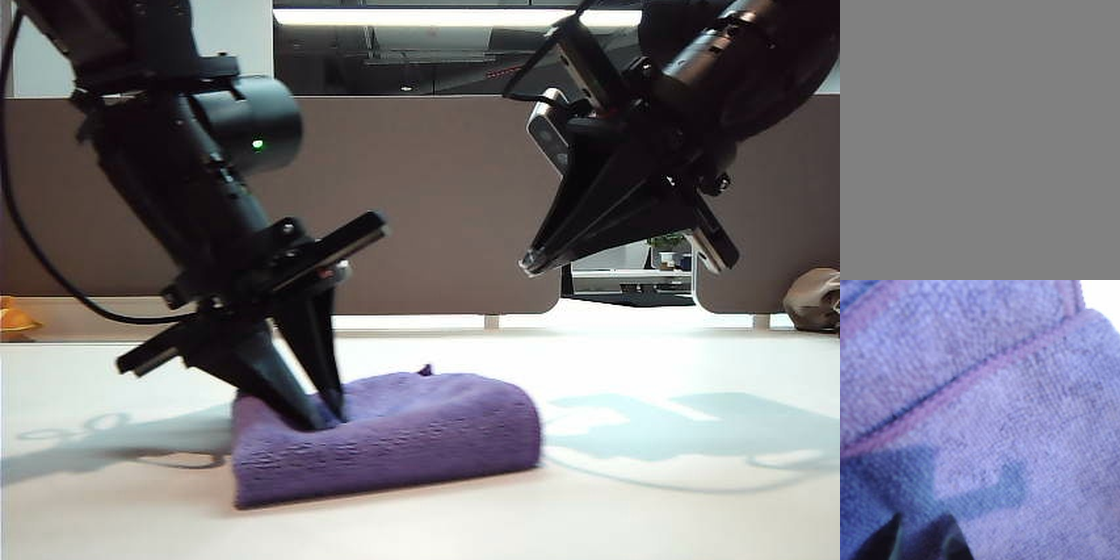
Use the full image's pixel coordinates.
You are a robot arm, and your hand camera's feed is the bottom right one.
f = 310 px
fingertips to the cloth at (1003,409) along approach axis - 29 mm.
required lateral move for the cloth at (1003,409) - Right.
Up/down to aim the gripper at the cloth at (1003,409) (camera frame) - Up.
